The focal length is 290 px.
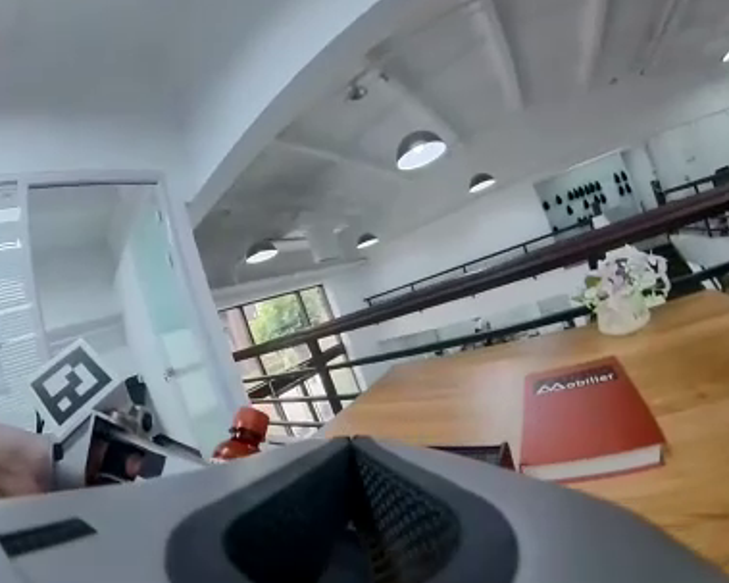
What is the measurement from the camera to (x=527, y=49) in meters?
3.110

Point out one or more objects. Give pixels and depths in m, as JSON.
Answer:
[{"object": "red book", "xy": [591, 420], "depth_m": 0.298}]

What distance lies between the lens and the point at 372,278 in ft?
25.545

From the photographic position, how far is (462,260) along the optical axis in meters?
6.607

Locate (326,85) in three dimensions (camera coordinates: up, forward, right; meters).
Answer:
(1.047, 1.285, -0.190)

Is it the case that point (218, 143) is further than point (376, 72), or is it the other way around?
point (376, 72)

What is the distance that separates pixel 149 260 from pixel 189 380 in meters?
1.005

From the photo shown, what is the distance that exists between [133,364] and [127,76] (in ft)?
12.062

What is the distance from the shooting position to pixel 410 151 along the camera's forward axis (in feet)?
8.230

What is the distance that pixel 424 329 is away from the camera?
22.764 feet

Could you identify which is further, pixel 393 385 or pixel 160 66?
pixel 160 66

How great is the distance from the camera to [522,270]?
90.3cm

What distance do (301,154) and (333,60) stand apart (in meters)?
3.200

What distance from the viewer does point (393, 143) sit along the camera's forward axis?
15.591ft

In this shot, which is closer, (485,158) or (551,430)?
(551,430)

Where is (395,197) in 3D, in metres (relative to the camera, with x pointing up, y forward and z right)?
(2.260, 6.719, 0.740)

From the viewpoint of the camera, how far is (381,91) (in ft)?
11.032

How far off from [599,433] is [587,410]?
0.056m
